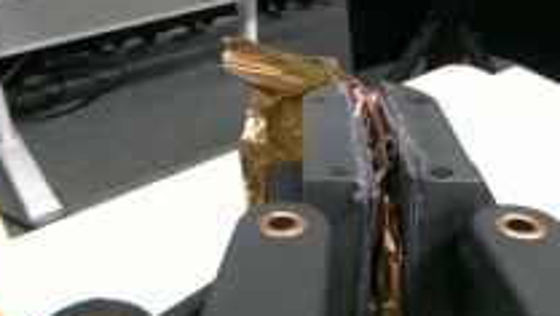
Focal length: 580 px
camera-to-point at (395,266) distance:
8.6cm.
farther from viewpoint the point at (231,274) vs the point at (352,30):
The point at (352,30).
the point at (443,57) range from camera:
154.3cm.
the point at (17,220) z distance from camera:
134.2cm.
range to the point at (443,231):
7.9cm.
